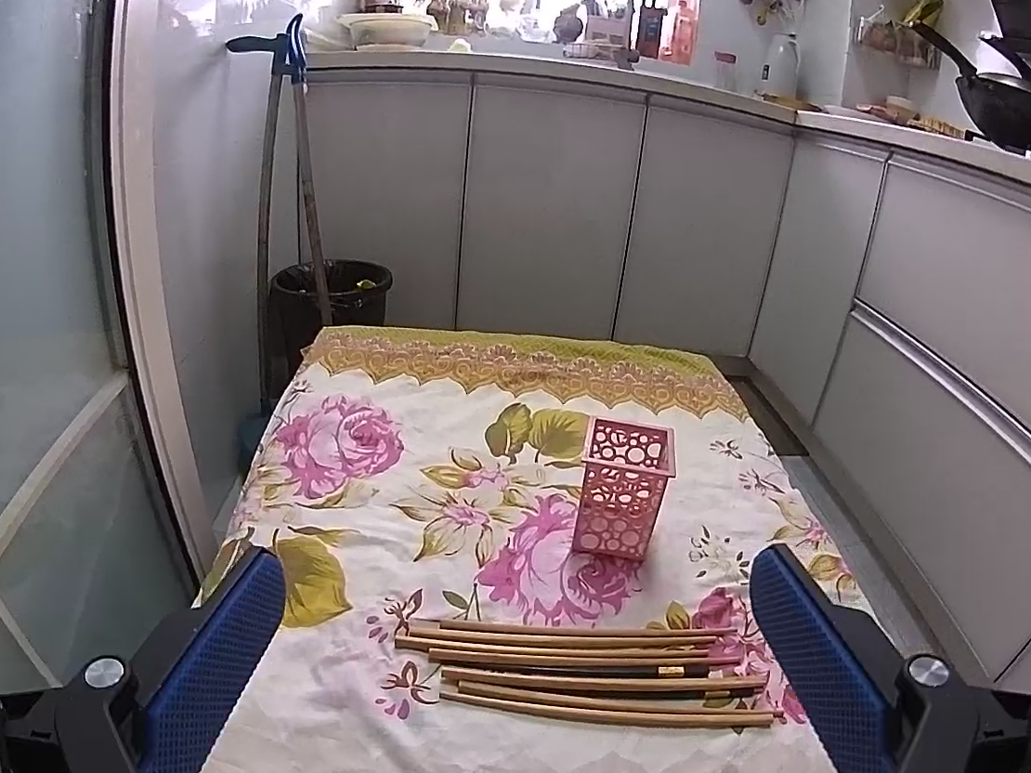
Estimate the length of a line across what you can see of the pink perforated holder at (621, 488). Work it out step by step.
True size ≈ 7.5 cm
Opposite edges: (581, 485), (663, 497)
Apparent size = √((663 - 581)² + (497 - 485)²) = 83 px
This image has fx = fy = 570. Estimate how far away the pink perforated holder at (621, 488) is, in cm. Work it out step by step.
Distance = focal length × true size / apparent size = 570 × 7.5 / 83 = 51.5 cm
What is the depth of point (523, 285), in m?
1.41
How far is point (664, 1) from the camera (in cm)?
172.9
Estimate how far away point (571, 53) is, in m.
1.78
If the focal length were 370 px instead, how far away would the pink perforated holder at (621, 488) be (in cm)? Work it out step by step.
Distance = focal length × true size / apparent size = 370 × 7.5 / 83 = 33.4 cm
